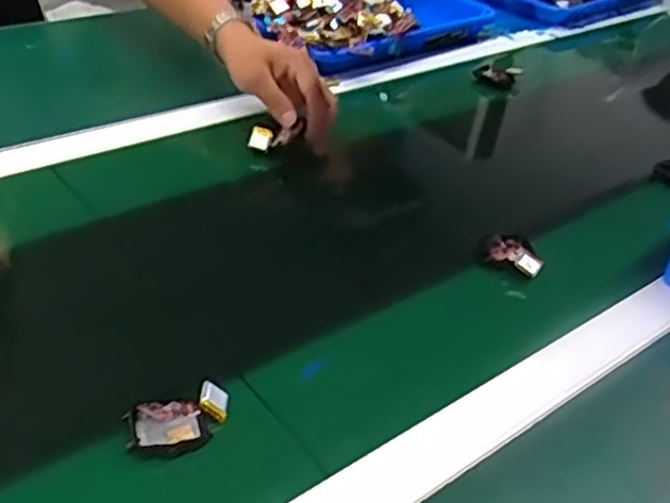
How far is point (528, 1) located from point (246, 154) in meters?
0.604

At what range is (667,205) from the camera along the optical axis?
75.2 cm

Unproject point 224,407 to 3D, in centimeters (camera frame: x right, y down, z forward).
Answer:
(-6.8, 9.7, 43.8)

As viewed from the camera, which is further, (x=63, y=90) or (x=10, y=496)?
(x=63, y=90)

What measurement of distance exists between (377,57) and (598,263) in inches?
13.81

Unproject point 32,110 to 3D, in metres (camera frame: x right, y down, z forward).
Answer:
(-0.374, -0.174, 0.885)

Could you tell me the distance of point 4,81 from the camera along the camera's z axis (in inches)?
34.08

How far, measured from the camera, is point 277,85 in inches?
27.41

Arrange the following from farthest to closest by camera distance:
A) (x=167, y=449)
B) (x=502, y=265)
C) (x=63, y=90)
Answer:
(x=63, y=90) > (x=502, y=265) > (x=167, y=449)

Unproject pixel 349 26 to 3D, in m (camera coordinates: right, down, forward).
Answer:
(0.016, -0.267, 0.877)

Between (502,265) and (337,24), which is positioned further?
(337,24)

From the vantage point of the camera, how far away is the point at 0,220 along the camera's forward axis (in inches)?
44.76

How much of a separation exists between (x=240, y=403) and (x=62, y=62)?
57.7cm

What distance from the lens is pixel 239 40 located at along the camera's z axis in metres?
0.713

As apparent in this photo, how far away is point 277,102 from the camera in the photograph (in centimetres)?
69.5

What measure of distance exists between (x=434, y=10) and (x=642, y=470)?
31.28 inches

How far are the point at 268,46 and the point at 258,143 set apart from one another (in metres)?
0.092

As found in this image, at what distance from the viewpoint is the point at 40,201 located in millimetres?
1149

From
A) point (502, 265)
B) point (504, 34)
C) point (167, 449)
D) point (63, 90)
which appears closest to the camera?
point (167, 449)

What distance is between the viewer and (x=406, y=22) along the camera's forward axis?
0.900 metres

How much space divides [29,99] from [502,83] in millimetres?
578

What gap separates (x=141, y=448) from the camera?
1.318 feet
